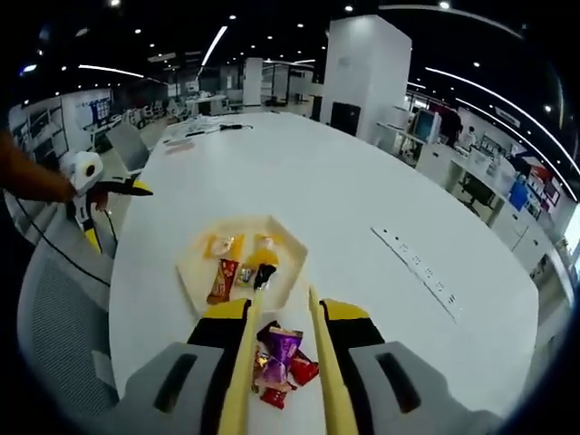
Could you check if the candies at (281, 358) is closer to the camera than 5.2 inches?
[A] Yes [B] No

B

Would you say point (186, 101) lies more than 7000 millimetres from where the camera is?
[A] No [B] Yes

A

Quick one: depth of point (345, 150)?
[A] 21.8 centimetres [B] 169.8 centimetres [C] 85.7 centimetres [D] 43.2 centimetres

C

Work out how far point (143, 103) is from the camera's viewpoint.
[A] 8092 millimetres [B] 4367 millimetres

B

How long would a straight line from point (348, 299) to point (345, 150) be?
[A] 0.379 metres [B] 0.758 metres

B

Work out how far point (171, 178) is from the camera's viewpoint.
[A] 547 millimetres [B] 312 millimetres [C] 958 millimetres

A

